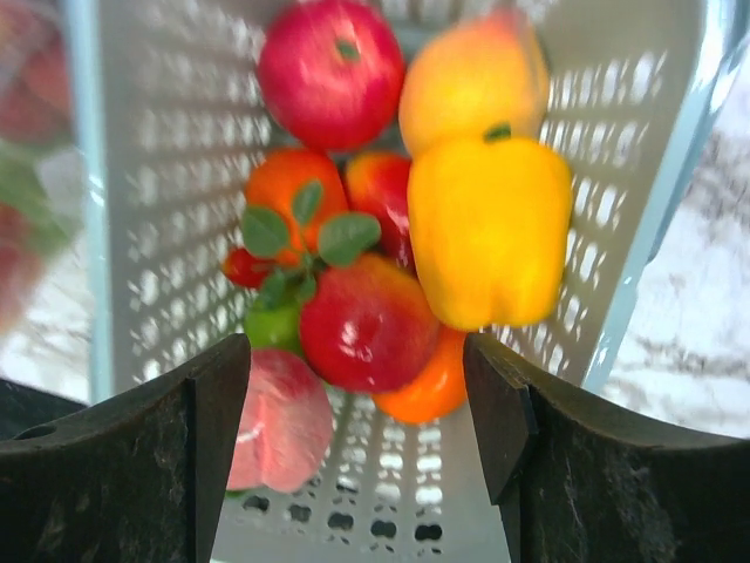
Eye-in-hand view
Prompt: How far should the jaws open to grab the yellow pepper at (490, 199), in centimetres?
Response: I'd put it at 6.3 centimetres.

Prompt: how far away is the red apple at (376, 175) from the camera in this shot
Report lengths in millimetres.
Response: Maybe 257 millimetres.

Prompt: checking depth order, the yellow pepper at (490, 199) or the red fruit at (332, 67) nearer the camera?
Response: It looks like the yellow pepper is nearer.

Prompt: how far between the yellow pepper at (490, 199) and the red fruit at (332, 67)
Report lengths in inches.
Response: Best guess: 4.1 inches.

